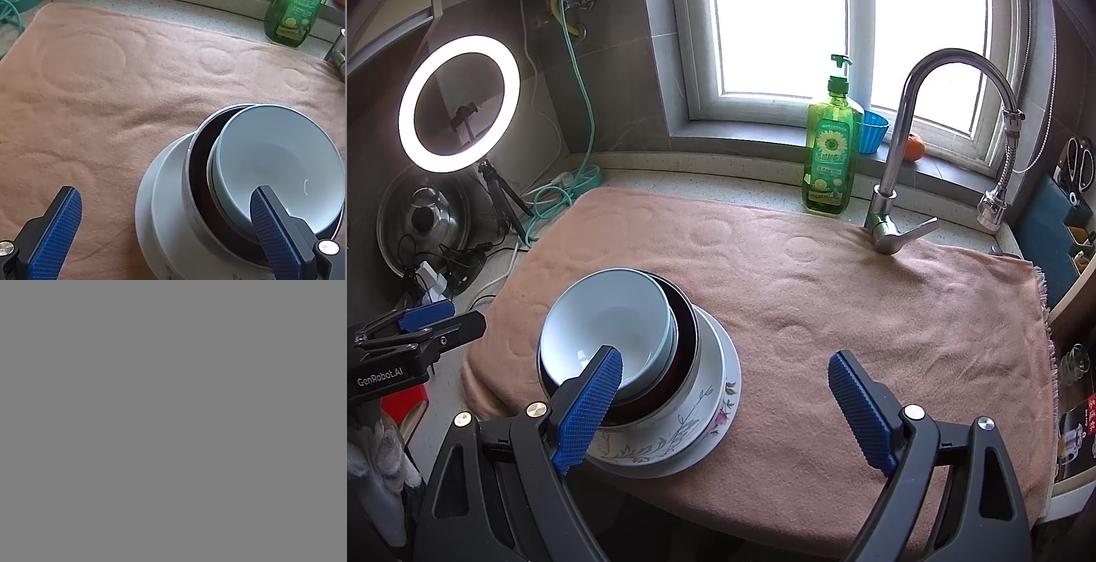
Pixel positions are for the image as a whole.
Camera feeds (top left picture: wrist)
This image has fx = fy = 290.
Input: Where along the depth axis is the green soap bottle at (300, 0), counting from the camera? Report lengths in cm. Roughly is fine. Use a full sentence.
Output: Seen from the camera, the green soap bottle at (300, 0) lies at a depth of 45 centimeters.
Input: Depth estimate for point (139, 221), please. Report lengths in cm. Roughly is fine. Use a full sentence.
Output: Point (139, 221) is at a depth of 26 centimeters.
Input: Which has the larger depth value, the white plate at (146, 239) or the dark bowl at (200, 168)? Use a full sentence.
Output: Between the white plate at (146, 239) and the dark bowl at (200, 168), the object deeper in the scene is the white plate.
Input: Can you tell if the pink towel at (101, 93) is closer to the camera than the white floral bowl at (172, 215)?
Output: Nope.
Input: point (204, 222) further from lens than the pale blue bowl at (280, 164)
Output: Nope.
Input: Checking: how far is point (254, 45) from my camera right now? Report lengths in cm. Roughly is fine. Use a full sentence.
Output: The distance from the camera to point (254, 45) is 47 centimeters.
